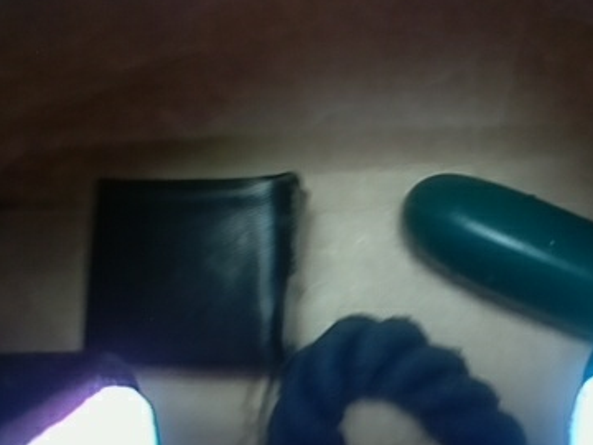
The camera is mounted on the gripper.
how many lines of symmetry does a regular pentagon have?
A regular pentagon has five lines of symmetry.
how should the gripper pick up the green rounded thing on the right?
Close gently across its narrow width, since the smooth rounded surface could slip or roll.
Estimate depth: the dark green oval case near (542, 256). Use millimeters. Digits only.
123
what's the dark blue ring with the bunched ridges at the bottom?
It looks like a hair scrunchie.
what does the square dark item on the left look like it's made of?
It looks like black leather or imitation leather.
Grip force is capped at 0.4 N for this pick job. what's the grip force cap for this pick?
0.4 N
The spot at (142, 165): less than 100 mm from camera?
No
